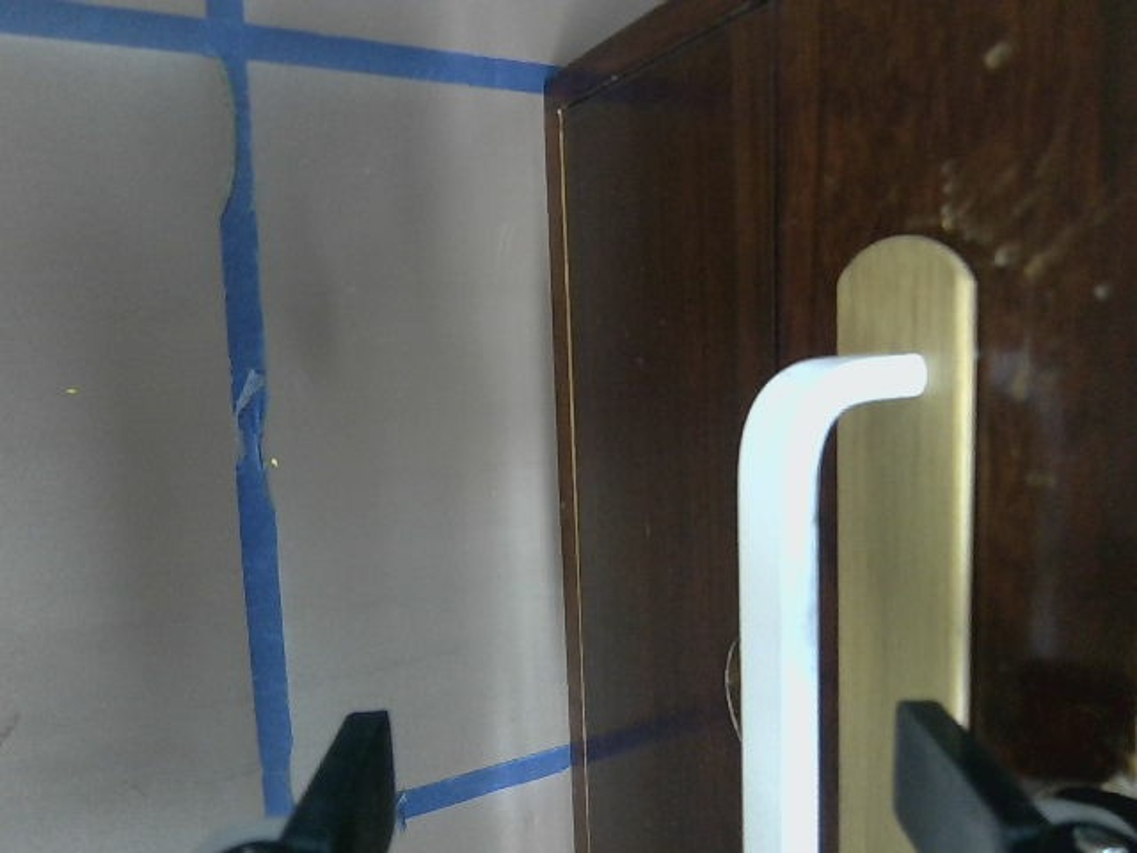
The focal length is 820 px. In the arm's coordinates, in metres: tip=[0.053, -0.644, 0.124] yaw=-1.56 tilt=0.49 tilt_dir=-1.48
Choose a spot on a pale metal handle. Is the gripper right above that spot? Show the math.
Pale metal handle: pixel (791, 418)
Spot straight below the gripper: (430, 579)
Offset right in the image ≈ 0.013 m
Offset up in the image ≈ 0.061 m
Image right, in the arm's axes = (cos(yaw), sin(yaw)) = (cos(-1.56), sin(-1.56)) = (0.011, -1.000)
Image up, in the arm's axes = (-sin(yaw), cos(yaw)) = (1.000, 0.011)
Move = offset right × image right + offset up × image up = 0.013 × (0.011, -1.000) + 0.061 × (1.000, 0.011) = (0.061, -0.012) m
Target = tip + move = (0.053, -0.644) + (0.061, -0.012) = (0.114, -0.656) m
Length of the move = √(0.061² + (-0.012)²) = 0.062 m
Lined up (within 0.02 m)? 0.062 ≥ 0.02, so no
